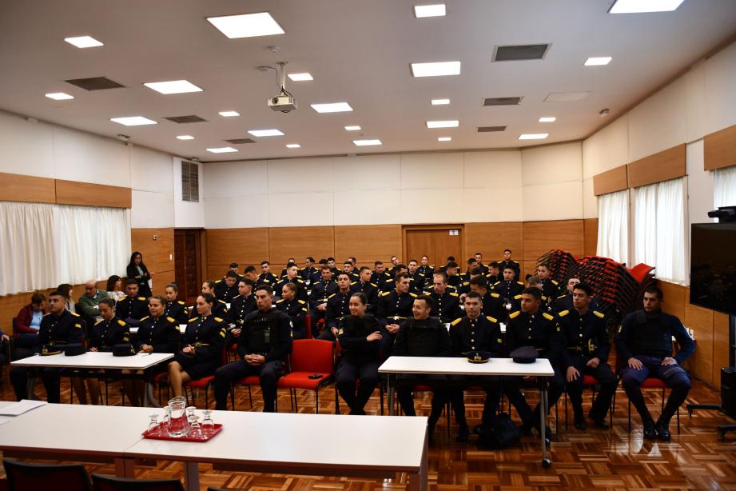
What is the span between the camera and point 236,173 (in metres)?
15.8

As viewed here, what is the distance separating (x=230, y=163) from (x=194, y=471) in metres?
13.6

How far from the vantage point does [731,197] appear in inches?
246

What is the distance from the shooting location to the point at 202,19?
5.37 m

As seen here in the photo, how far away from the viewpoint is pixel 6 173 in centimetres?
899

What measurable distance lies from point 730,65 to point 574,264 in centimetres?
660

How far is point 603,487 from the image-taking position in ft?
13.2

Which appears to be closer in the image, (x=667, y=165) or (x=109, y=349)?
(x=109, y=349)

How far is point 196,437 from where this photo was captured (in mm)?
3056

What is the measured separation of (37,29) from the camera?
18.1 feet

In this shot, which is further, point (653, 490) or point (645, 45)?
point (645, 45)

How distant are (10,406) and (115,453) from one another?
1.51m

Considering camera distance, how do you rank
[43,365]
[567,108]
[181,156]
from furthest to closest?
[181,156] → [567,108] → [43,365]

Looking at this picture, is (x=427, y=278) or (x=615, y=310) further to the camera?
(x=427, y=278)

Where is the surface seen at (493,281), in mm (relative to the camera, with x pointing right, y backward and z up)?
(2674, -10498, -757)

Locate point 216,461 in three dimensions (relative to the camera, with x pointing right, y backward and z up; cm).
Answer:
(-85, -280, -122)

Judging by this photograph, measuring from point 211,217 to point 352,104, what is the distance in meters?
8.48

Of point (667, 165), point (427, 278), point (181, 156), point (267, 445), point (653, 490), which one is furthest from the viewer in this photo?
point (181, 156)

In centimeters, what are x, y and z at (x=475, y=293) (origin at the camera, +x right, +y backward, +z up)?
(122, -558, -54)

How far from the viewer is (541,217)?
46.1 ft

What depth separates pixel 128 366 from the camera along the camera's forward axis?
16.5 ft

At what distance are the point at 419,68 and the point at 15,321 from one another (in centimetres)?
737

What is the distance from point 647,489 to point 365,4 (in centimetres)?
513
